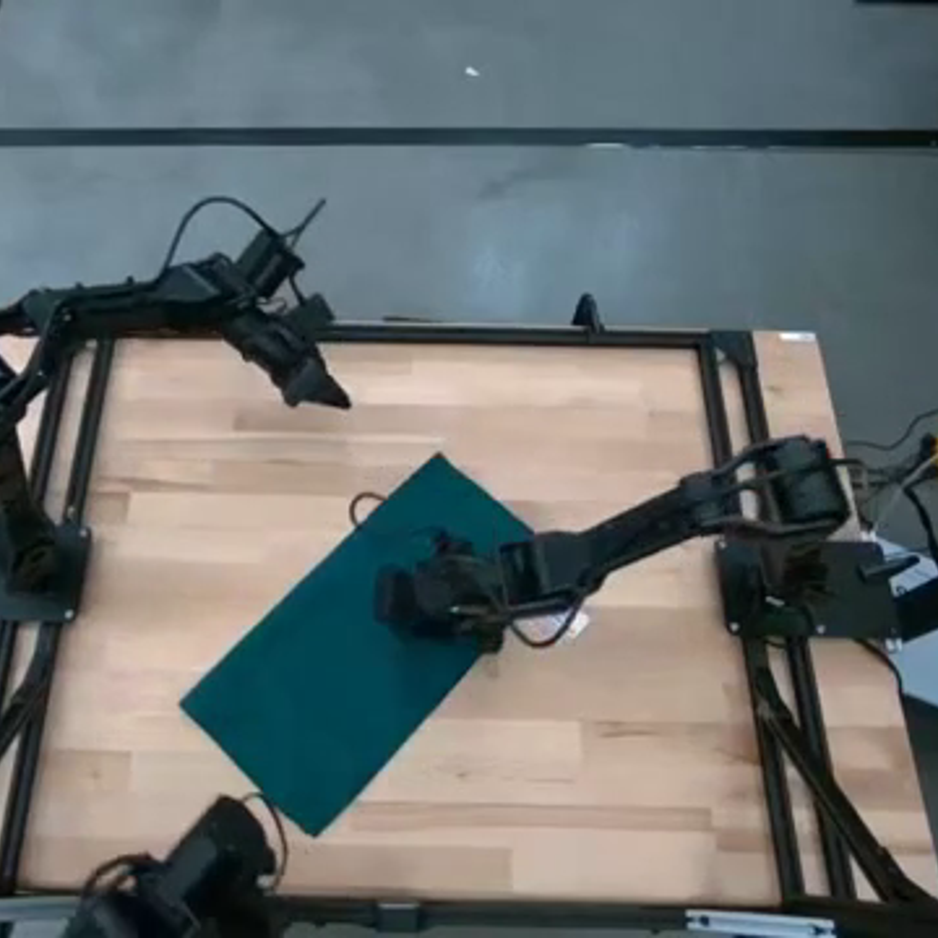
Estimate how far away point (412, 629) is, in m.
0.954
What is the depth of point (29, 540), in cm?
91.5
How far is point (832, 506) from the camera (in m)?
0.677
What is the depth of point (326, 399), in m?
1.010
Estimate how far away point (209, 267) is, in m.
0.933
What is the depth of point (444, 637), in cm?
98.1
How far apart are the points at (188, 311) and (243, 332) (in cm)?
10.1
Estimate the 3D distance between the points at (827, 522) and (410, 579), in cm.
42.8
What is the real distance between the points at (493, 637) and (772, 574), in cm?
31.7
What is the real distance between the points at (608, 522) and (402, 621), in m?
0.260
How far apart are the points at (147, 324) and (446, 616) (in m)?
0.447
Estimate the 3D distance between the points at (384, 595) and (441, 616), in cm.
7.2
